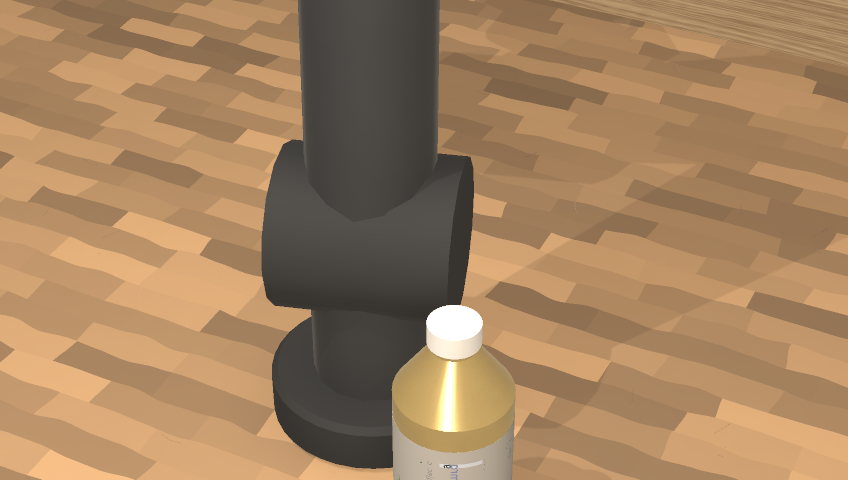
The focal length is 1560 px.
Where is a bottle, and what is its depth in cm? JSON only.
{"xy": [453, 405], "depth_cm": 83.2}
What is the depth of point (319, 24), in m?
0.83
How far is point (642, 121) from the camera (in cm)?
128.6
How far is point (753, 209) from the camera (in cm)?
118.5
